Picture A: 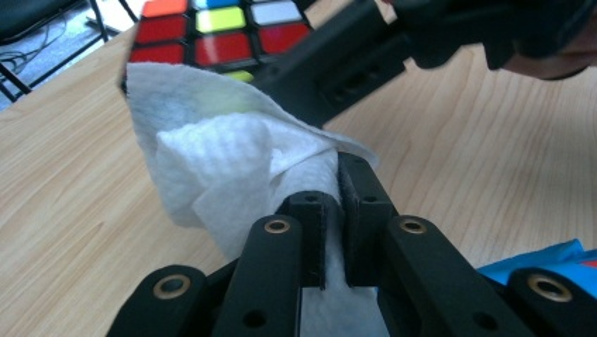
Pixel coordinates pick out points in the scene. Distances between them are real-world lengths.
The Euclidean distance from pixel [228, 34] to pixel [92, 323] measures 18 cm.
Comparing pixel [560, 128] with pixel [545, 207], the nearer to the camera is pixel [545, 207].
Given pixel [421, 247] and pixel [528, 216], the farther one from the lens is pixel [528, 216].
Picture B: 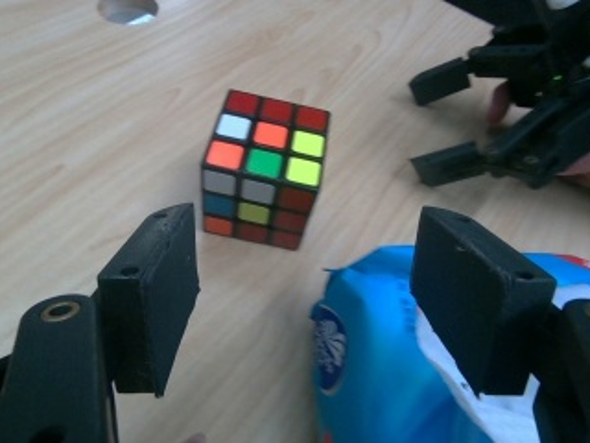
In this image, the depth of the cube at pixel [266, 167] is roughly 18 cm.
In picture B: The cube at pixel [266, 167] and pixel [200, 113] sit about 12 cm from each other.
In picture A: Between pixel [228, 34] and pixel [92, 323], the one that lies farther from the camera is pixel [92, 323].
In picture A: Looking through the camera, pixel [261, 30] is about 9 cm away.
